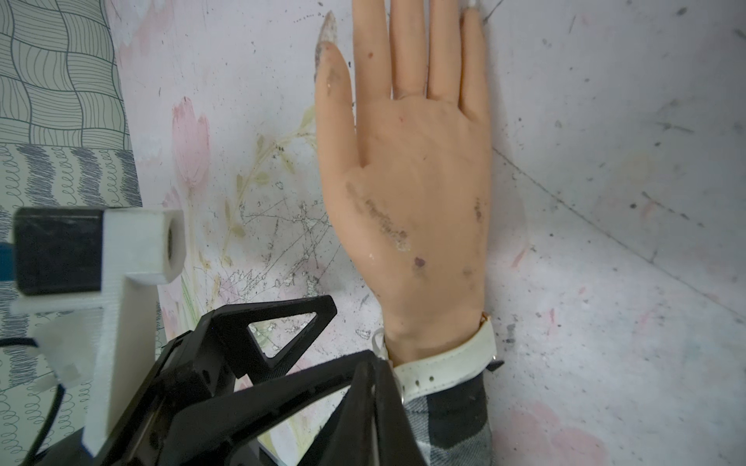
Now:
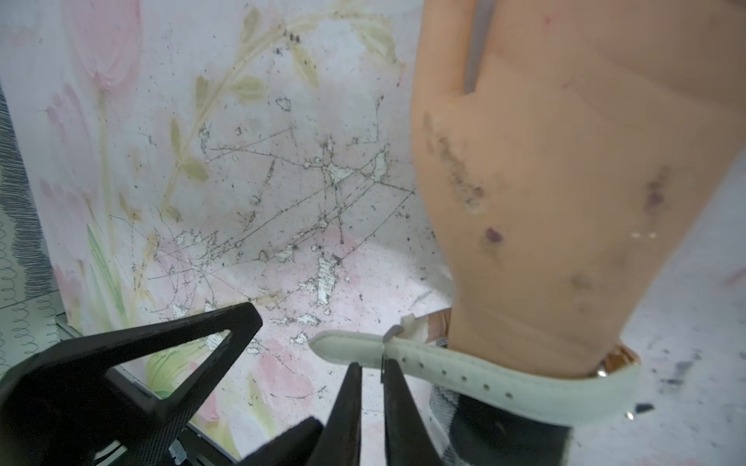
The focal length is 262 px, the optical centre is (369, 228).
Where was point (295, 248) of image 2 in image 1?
[294, 275]
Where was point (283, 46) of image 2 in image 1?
[276, 153]
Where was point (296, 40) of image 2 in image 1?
[282, 149]
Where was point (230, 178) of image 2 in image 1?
[256, 233]
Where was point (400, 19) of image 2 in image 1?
hidden
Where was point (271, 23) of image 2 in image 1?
[269, 142]
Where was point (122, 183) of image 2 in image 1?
[200, 244]
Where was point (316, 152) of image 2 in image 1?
[298, 211]
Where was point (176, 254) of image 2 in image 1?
[230, 289]
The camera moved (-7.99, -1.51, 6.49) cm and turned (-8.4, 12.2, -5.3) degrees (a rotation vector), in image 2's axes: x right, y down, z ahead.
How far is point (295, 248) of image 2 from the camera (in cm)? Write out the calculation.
In image 1: (294, 275)
Lens distortion: small
Without the rotation = (294, 275) rotated by (8.4, -12.2, 5.3) degrees = (228, 228)
Shift in x = 228 - 295 = -67 px
Pixels from centre = 228 - 369 = -141 px
Depth = (focal length · move right - pixels from centre · move ahead) / shift = (262 · (-7.99) - (-141) · 6.49) / (-67) = (-2093.38 - (-915.09)) / (-67) = -1178.29 / (-67) = 17.6 cm
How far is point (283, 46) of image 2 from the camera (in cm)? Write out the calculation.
In image 1: (276, 153)
Lens distortion: small, but non-square pixels can throw off triangulation
Estimated depth ≈ 14.2 cm
